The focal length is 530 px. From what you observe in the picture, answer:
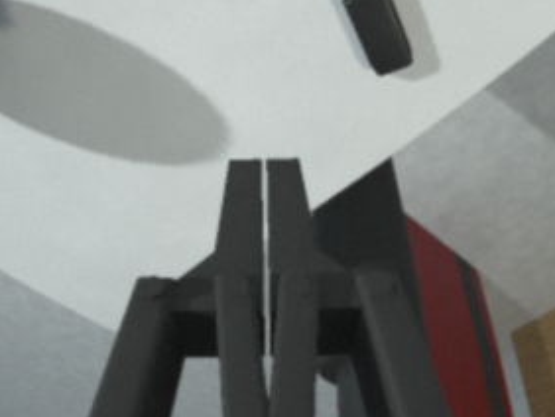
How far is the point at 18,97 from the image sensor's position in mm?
245

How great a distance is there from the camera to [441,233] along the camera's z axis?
1692 mm

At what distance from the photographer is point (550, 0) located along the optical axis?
0.203 meters

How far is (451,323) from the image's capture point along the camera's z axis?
1.450 m

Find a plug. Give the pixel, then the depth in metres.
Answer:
(376, 22), 0.205 metres

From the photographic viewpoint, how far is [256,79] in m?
0.237

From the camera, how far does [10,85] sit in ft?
0.788
